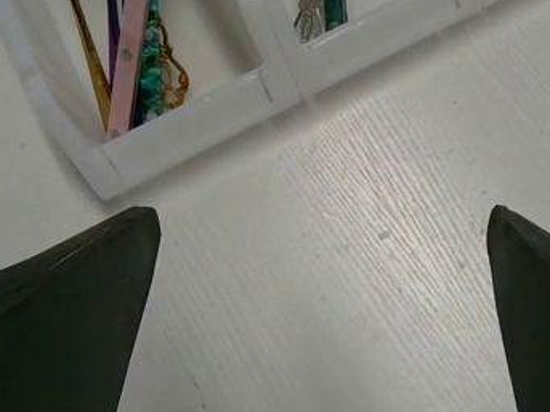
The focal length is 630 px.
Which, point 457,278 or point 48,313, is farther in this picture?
point 457,278

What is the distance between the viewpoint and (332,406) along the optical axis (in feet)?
1.114

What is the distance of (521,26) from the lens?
373mm

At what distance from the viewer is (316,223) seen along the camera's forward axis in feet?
1.184

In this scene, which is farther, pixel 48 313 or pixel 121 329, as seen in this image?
pixel 121 329

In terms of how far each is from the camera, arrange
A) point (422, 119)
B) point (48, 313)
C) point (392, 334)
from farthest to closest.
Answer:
point (422, 119) → point (392, 334) → point (48, 313)

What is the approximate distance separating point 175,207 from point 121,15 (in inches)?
4.44

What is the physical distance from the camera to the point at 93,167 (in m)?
0.335

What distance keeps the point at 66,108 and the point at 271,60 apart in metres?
0.106

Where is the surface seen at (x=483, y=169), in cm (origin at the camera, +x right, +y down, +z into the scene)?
(12.2, -2.1, 35.7)

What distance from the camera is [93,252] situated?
11.9 cm

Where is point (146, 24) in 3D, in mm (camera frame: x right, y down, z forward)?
(-70, -99, 347)

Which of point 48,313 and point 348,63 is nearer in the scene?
point 48,313

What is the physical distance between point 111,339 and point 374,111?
0.272 metres

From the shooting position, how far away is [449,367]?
0.337 m

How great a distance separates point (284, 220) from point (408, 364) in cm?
10.4

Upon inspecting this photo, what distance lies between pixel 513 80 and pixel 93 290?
0.319 metres

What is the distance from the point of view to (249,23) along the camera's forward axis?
317 mm

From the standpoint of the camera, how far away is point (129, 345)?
137mm

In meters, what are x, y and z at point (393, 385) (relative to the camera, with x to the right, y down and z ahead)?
(0.064, 0.096, 0.338)

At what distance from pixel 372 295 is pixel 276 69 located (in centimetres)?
13.4

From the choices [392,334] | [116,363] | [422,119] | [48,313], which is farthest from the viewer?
[422,119]

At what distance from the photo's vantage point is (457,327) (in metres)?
0.341
